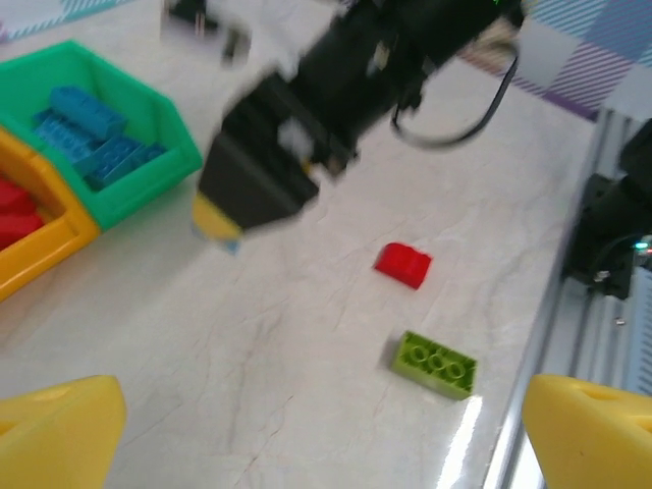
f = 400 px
The width of the small lime green studded brick at <444, 371> is 3.7 cm.
Based on the photo, the length of the small lime green studded brick at <444, 371> is estimated at 6.6 cm.
Between the small lime green studded brick at <444, 371> and the blue brick at <79, 107>, the greater distance from the camera belongs to the blue brick.
